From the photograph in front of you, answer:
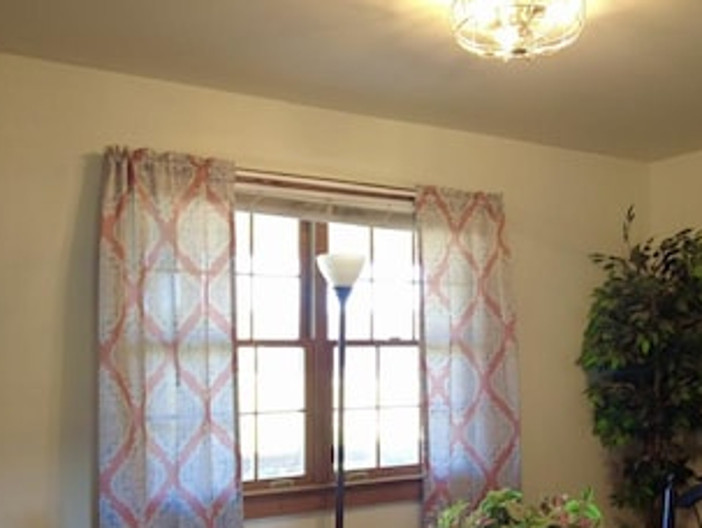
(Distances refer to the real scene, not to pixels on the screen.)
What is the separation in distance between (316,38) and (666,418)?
236cm

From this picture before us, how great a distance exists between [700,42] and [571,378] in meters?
1.82

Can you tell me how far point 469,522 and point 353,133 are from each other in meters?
1.91

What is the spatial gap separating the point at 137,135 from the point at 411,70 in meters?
1.02

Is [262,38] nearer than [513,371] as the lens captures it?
Yes

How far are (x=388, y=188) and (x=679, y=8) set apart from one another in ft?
4.64

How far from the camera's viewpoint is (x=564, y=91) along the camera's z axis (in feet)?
10.0

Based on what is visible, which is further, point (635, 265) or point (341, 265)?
point (635, 265)

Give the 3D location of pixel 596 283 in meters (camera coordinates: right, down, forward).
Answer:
(1.25, 0.10, 3.97)

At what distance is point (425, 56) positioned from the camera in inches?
108

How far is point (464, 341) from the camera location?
11.3ft

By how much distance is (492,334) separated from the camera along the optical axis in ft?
11.5

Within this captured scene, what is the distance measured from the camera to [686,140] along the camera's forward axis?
374cm

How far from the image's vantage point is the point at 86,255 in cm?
289

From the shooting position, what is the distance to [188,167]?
3.00m

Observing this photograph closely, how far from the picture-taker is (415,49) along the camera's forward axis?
8.77ft

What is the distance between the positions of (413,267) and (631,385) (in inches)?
47.1

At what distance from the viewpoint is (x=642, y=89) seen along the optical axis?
3.01 metres

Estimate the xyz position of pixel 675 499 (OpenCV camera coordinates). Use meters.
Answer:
(1.18, 0.85, 2.74)

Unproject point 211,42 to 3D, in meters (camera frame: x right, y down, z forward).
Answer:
(-0.44, -0.70, 2.68)

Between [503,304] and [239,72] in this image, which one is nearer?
[239,72]

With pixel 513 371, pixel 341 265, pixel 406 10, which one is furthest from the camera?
pixel 513 371

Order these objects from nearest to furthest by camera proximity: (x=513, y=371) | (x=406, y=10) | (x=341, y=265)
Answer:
(x=406, y=10)
(x=341, y=265)
(x=513, y=371)
